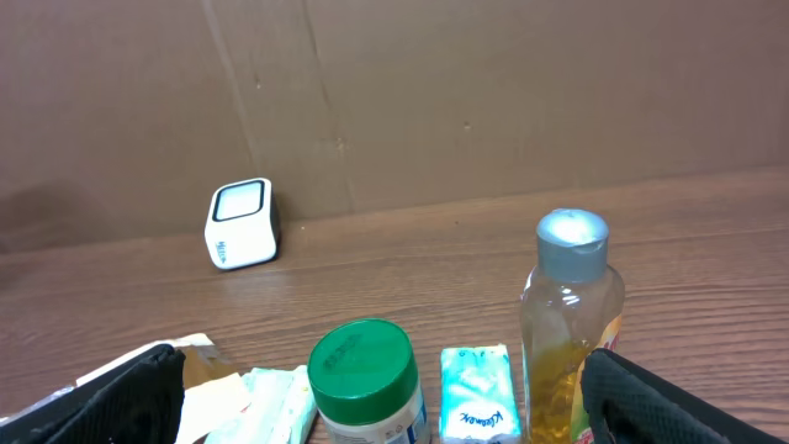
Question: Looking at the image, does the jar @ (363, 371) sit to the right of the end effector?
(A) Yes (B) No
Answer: B

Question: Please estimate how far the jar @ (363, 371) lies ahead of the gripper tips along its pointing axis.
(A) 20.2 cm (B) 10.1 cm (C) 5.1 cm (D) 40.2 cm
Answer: B

